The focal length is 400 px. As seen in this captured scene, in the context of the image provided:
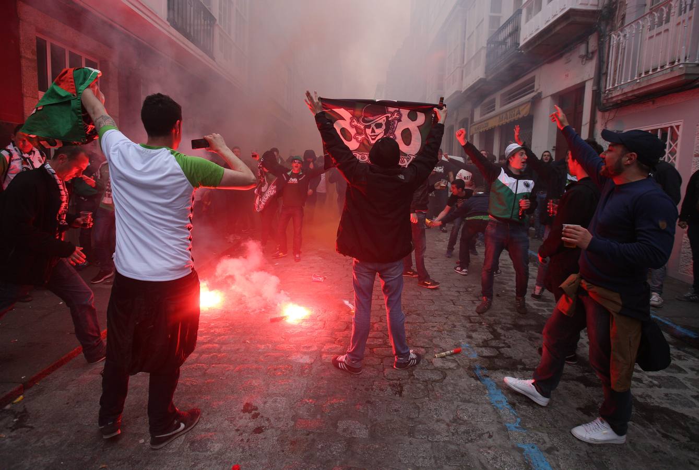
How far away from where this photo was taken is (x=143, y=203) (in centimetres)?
214

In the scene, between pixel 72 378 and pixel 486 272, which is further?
pixel 486 272

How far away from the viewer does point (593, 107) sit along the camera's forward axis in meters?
9.41

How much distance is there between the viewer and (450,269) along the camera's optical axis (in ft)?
22.5

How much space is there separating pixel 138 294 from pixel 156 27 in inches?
296

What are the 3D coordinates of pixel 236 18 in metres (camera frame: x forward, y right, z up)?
(13.62, -3.89, 7.46)

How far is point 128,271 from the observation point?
2.17m

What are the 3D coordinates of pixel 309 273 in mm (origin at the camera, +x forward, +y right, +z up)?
(6418, -653, -623)

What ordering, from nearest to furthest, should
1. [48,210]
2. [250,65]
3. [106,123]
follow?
1. [106,123]
2. [48,210]
3. [250,65]

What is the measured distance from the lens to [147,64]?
30.2 feet

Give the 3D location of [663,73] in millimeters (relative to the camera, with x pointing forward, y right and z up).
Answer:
(6664, 5301, 2726)

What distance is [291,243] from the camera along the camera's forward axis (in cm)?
890

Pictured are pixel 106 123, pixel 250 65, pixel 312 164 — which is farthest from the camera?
pixel 250 65

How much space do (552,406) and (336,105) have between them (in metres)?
2.98

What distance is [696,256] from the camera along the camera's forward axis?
5.33 metres

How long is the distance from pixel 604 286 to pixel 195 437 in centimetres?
268

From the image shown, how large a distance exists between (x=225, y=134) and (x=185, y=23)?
533 centimetres

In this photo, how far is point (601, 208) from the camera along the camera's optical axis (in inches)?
101

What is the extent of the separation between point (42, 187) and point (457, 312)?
417 centimetres

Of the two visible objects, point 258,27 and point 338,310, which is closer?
point 338,310

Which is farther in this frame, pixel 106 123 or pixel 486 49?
pixel 486 49

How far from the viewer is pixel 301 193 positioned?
732cm

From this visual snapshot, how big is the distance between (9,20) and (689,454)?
340 inches
